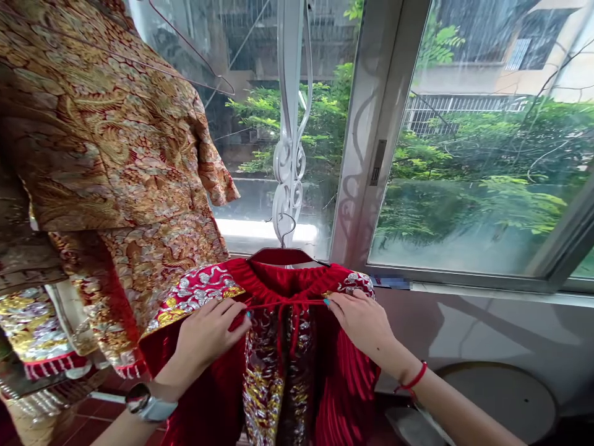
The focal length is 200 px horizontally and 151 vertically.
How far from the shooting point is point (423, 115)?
568.6cm

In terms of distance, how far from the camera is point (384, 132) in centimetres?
58.2

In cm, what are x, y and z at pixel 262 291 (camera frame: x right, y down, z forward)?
(-6.4, 17.0, 37.7)

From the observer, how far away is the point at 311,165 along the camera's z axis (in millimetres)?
5086

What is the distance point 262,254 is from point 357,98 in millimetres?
627

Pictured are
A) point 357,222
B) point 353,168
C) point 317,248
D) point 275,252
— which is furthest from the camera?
point 317,248

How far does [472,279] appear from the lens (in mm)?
777

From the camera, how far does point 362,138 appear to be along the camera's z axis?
23.61 inches

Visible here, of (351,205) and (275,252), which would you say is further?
(351,205)

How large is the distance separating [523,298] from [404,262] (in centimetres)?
50.7

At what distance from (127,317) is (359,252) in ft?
2.364

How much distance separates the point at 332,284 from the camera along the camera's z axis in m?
0.398

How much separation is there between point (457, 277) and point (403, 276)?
0.691ft

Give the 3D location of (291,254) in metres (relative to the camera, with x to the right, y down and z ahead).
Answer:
(-0.010, 0.080, 0.380)

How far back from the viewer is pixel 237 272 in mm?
371

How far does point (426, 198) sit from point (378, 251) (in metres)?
3.230

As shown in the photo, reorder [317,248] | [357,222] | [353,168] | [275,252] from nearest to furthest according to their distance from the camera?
1. [275,252]
2. [353,168]
3. [357,222]
4. [317,248]

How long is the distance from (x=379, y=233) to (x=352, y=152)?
1.715 m

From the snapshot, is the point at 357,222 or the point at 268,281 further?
the point at 357,222

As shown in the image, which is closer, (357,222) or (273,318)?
(273,318)

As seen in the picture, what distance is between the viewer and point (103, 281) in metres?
0.409

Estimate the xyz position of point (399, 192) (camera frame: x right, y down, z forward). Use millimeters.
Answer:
(1710, -663, 3212)

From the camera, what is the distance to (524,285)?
30.49 inches
